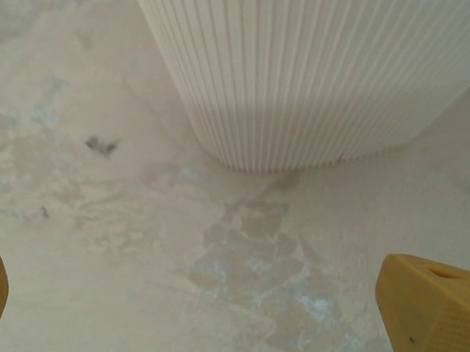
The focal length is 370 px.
Relative to my gripper, is the bin near (312, 37) on the left or the right?
Right
Distance from the jaw tips to the bin near (312, 37) along the approach axis, in centimetres? Round it.
10 centimeters
Vertical misalignment, gripper frame, to the bin near (312, 37): how much and which way, in centimetres? Round it.
4 centimeters up
